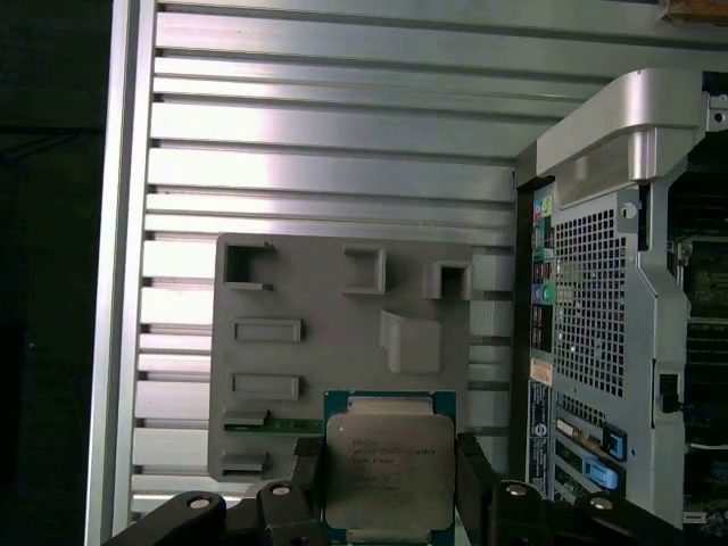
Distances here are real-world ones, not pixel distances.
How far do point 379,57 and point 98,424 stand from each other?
39.9 centimetres

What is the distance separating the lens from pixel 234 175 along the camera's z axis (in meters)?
0.389

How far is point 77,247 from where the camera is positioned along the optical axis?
1.203 metres

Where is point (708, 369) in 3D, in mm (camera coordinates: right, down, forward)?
(296, 78, 381)

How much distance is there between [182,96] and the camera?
389 mm

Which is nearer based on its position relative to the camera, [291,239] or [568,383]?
[568,383]

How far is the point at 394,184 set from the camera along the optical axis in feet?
1.299

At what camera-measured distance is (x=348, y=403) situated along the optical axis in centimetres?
16.2

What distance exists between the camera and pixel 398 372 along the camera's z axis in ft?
0.810

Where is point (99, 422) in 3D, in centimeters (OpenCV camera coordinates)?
(-22.2, 12.3, 37.9)

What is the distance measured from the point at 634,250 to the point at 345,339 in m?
0.224

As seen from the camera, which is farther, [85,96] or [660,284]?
[85,96]

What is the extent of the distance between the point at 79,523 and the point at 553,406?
1.359 metres

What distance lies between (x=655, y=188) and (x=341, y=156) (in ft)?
0.787

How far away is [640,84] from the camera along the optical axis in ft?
0.764

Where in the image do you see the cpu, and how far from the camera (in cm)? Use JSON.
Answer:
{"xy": [389, 466], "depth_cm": 14.9}

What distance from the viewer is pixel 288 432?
0.361 m

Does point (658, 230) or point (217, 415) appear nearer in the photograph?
point (658, 230)
